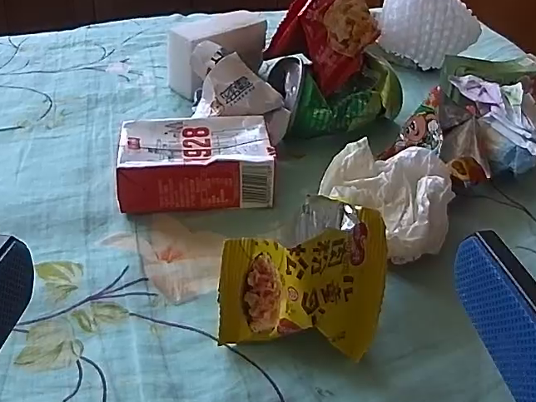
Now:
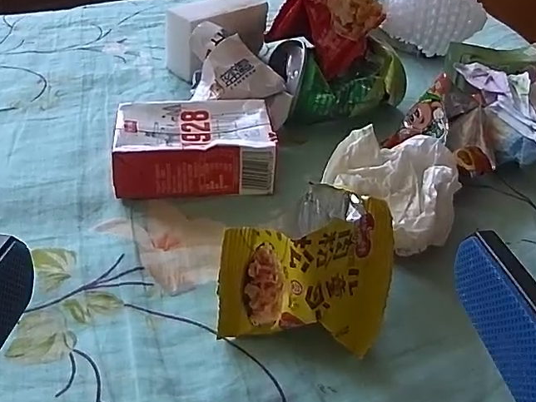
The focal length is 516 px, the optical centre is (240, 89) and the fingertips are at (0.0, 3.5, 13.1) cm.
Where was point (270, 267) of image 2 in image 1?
[269, 275]
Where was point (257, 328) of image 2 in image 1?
[257, 334]
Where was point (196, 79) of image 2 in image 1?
[197, 97]
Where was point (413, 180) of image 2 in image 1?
[406, 190]
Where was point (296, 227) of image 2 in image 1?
[293, 237]
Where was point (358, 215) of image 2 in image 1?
[352, 225]
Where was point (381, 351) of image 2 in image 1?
[377, 356]
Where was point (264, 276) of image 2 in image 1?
[263, 285]
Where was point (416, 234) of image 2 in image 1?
[410, 242]
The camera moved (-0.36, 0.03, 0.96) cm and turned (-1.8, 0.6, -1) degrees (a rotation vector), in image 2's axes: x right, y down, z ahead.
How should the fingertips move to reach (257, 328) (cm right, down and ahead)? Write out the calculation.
In image 1: (257, 334)
Lens distortion: too large to triangulate
Estimated depth ≈ 18.3 cm
Right of the camera ≈ 0.7 cm
Down from the camera ≈ 9.2 cm
From the fingertips = (right, down, depth) − fingertips = (0.7, 9.2, 18.3) − (0.0, 3.5, 13.1) = (0.7, 5.7, 5.2) cm
Is that point where the fingertips would close? no
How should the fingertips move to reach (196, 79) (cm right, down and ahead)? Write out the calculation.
In image 1: (197, 97)
Lens distortion: small
Without the rotation = (197, 97) rotated by (1.8, -0.6, 1) degrees = (192, 80)
Parallax in x = 192 − 196 = -4 px, too small to triangulate
Estimated depth ≈ 33.4 cm
Right of the camera = (x − centre x) × depth ÷ focal length = (196 − 240) × 33.4 ÷ 516 = -2.8 cm
Down from the camera = (y − centre y) × depth ÷ focal length = (79 − 89) × 33.4 ÷ 516 = -0.6 cm
From the fingertips = (right, down, depth) − fingertips = (-2.8, -0.6, 33.4) − (0.0, 3.5, 13.1) = (-2.8, -4.1, 20.3) cm
Is that point where the fingertips would close? no
